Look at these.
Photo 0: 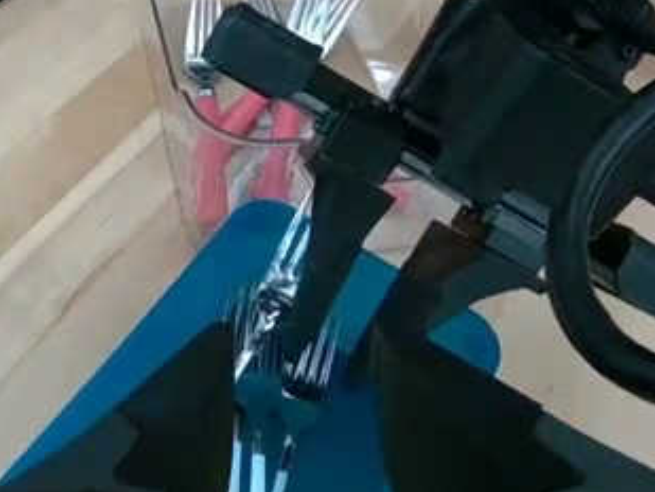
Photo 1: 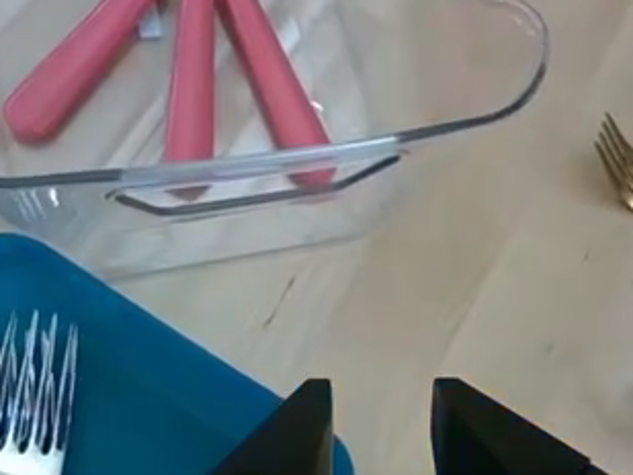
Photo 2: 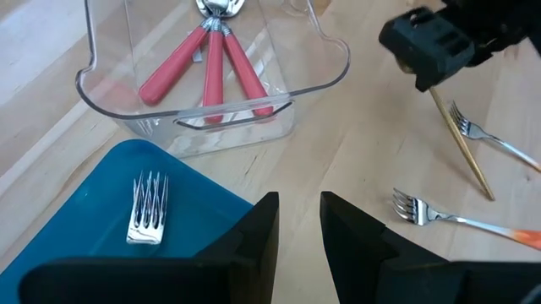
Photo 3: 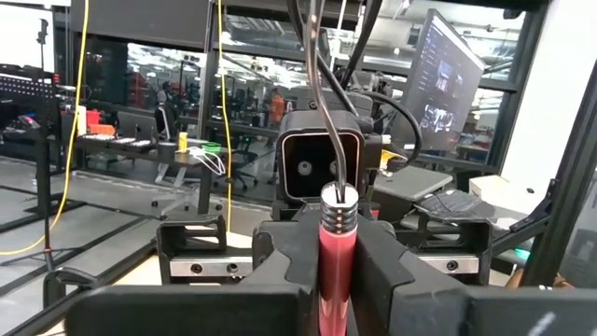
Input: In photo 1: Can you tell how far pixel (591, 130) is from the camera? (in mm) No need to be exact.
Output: 315 mm
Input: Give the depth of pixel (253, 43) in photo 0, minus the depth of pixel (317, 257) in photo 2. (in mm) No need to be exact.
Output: -38 mm
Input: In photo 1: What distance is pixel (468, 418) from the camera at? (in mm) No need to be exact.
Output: 86 mm
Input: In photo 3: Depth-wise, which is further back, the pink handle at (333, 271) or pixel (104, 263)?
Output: pixel (104, 263)
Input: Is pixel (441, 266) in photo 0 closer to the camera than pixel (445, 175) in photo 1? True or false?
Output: true
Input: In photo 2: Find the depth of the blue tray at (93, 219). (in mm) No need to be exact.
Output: 195 mm
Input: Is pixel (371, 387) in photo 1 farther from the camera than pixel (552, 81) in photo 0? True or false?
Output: true
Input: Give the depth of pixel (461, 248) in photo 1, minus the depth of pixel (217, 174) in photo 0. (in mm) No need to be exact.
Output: -100 mm
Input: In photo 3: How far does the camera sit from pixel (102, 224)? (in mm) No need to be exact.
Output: 2502 mm
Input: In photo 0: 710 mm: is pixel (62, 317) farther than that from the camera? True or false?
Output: false
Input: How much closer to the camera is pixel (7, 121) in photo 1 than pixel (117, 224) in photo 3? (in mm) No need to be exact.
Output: 2306 mm
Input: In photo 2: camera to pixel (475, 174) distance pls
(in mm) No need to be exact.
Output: 296 mm
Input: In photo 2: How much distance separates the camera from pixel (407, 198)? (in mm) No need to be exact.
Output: 274 mm
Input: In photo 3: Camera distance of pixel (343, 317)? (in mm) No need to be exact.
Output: 91 mm
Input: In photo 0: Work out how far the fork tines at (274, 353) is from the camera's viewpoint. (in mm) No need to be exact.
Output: 270 mm
